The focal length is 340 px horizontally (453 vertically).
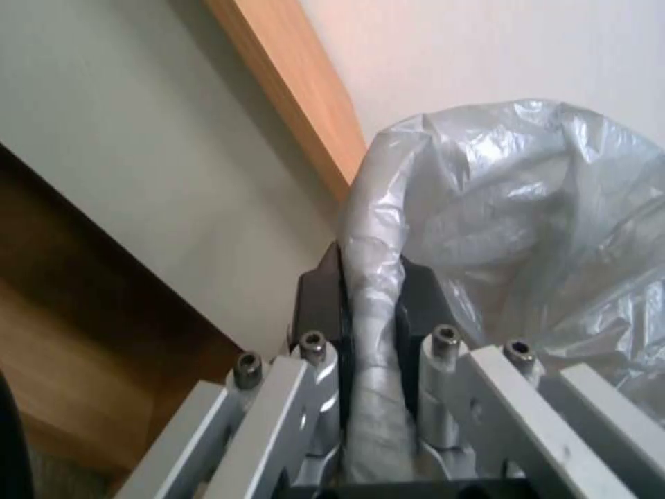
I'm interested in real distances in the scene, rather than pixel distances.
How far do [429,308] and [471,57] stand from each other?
0.56 metres

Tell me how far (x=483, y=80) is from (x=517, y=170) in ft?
1.67

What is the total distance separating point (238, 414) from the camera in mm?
86

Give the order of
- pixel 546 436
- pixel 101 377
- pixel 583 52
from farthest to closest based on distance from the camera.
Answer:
pixel 583 52 → pixel 101 377 → pixel 546 436

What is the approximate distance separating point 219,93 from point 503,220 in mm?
174

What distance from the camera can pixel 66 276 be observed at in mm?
418

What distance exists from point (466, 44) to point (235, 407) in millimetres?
593

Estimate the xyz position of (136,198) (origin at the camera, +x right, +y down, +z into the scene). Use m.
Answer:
(-0.139, -0.028, 0.238)

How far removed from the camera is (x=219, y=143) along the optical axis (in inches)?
9.01

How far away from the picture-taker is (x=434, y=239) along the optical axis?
15.6cm

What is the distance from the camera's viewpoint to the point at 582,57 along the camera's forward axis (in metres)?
0.60

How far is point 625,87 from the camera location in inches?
24.69

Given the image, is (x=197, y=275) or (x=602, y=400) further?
(x=197, y=275)

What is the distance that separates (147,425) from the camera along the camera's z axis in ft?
1.41

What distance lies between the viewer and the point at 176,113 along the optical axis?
8.46 inches

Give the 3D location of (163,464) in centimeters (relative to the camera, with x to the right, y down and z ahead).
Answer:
(-3.3, 3.2, 6.6)

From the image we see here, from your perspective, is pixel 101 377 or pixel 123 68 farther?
pixel 101 377

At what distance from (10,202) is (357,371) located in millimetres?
500

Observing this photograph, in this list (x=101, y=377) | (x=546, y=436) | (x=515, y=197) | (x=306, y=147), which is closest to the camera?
(x=546, y=436)

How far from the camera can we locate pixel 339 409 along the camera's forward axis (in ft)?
0.32

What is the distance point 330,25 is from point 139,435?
0.49 m

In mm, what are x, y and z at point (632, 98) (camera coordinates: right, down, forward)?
(572, -218, 639)

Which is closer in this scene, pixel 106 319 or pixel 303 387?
pixel 303 387
